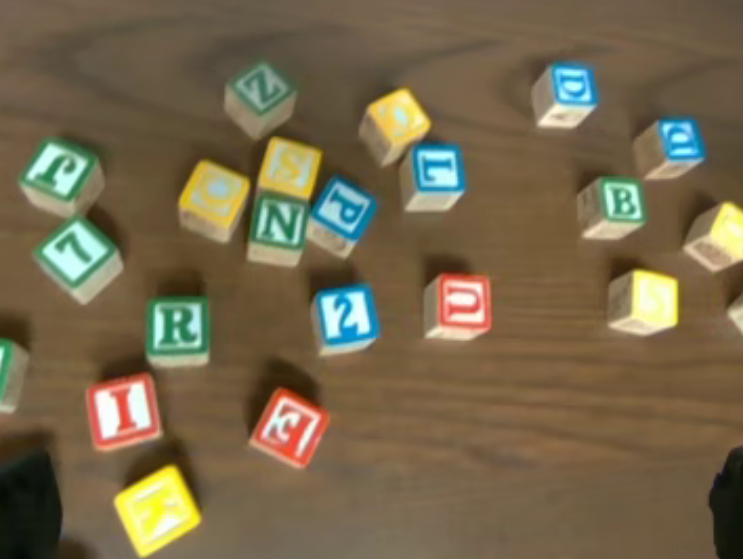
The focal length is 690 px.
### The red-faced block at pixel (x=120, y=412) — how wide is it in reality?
About 3.0 cm

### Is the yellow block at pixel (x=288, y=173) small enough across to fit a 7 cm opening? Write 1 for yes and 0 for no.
1

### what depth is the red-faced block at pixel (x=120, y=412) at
About 32.3 cm

